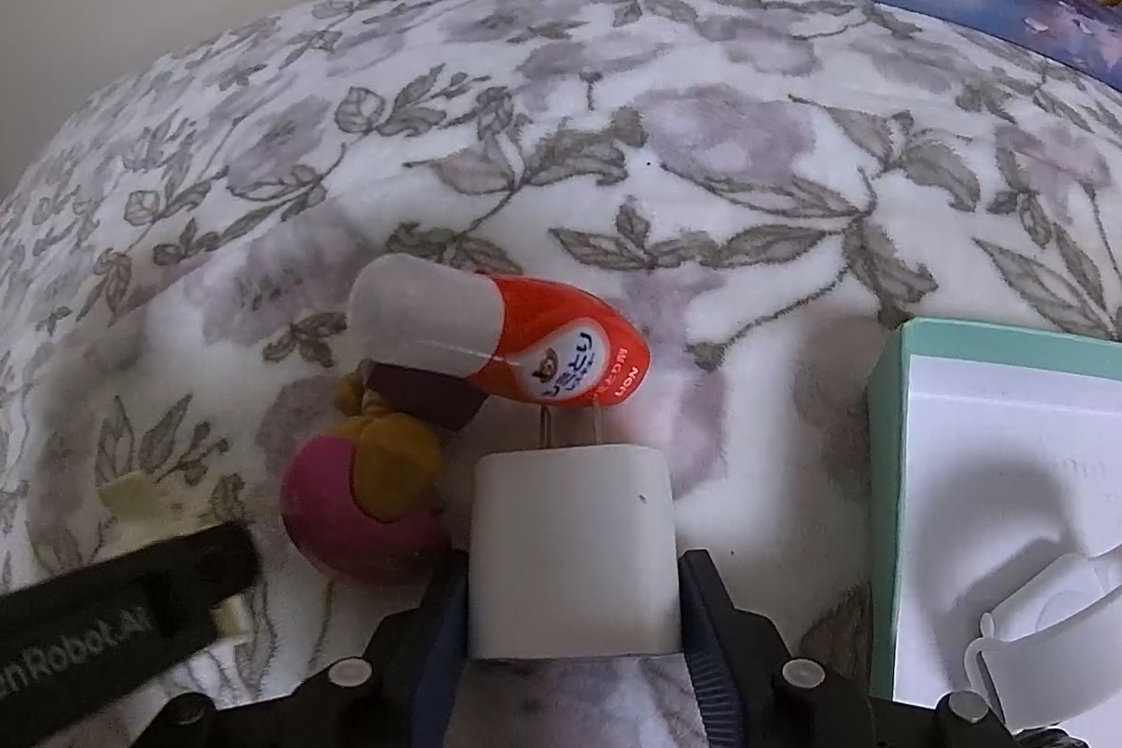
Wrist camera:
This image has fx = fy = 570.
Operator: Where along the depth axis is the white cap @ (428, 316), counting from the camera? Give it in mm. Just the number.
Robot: 90
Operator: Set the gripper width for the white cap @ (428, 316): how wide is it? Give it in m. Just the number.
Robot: 0.018
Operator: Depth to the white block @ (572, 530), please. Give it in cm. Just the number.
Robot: 10.5
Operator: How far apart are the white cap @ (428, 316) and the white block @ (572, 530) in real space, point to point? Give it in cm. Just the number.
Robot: 4.7
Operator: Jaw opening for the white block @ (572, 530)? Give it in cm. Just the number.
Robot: 3.9
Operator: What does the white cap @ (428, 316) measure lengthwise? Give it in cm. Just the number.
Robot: 2.7
